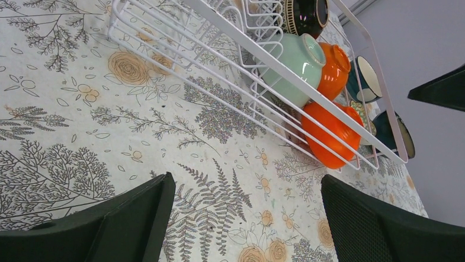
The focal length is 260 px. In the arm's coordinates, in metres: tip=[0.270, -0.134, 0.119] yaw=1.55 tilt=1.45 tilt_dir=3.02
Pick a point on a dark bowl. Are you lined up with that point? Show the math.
Dark bowl: pixel (304, 12)
Spot straight below the gripper: (165, 216)
Error right in the picture ≈ 0.124 m
Error up in the picture ≈ 0.314 m
Picture right, in the arm's axes = (cos(yaw), sin(yaw)) = (cos(1.55), sin(1.55)) = (0.021, 1.000)
Picture up, in the arm's axes = (-sin(yaw), cos(yaw)) = (-1.000, 0.021)
Move = error right · picture right + error up · picture up = 0.124 · (0.021, 1.000) + 0.314 · (-1.000, 0.021) = (-0.311, 0.131) m
Target = tip + move = (0.270, -0.134) + (-0.311, 0.131) = (-0.041, -0.003) m
Distance to move = √((-0.311)² + 0.131²) = 0.337 m
Lined up (within 0.02 m)? 0.337 ≥ 0.02, so no
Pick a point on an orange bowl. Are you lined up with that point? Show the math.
Orange bowl: pixel (336, 69)
Spot straight below the gripper: (165, 216)
Error right in the picture ≈ 0.225 m
Error up in the picture ≈ 0.277 m
Picture right, in the arm's axes = (cos(yaw), sin(yaw)) = (cos(1.55), sin(1.55)) = (0.021, 1.000)
Picture up, in the arm's axes = (-sin(yaw), cos(yaw)) = (-1.000, 0.021)
Move = error right · picture right + error up · picture up = 0.225 · (0.021, 1.000) + 0.277 · (-1.000, 0.021) = (-0.272, 0.231) m
Target = tip + move = (0.270, -0.134) + (-0.272, 0.231) = (-0.002, 0.097) m
Distance to move = √((-0.272)² + 0.231²) = 0.357 m
Lined up (within 0.02 m)? 0.357 ≥ 0.02, so no
